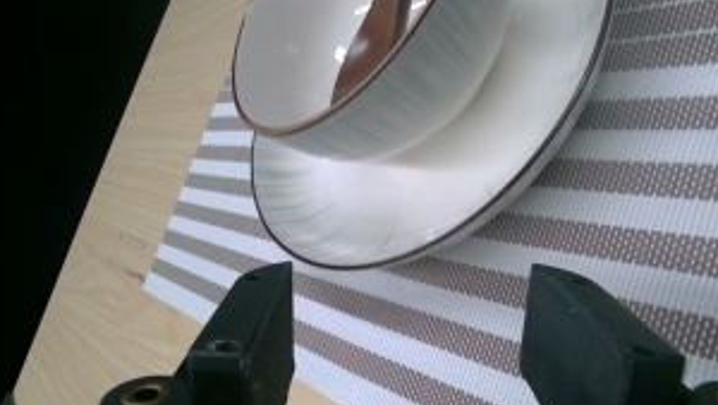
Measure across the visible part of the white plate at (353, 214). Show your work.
True span ≈ 14.8 cm
Edges: (274, 238), (606, 37)
Apparent span = √((606 − 274)² + (238 − 37)²) = 388 px
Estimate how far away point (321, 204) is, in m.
0.252
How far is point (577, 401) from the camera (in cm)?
8.2
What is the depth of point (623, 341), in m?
0.071
